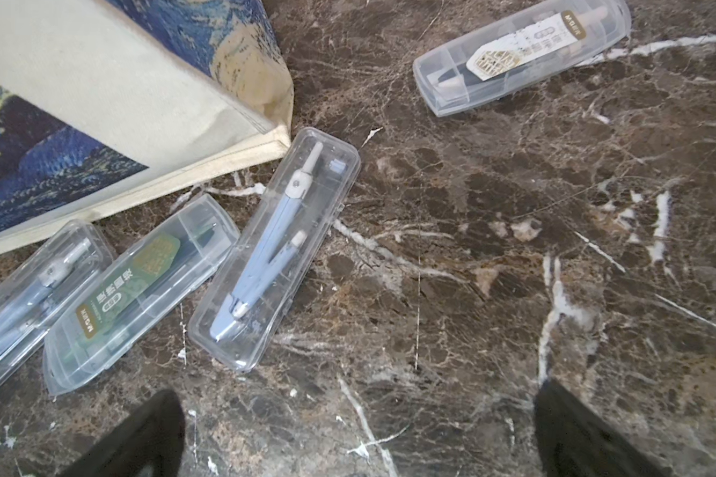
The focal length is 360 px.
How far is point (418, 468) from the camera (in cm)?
18.5
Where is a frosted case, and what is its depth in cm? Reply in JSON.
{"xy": [246, 303], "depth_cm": 20.8}
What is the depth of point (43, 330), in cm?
22.7
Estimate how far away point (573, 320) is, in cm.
19.3
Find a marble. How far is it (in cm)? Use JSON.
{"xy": [618, 234], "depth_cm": 20.1}
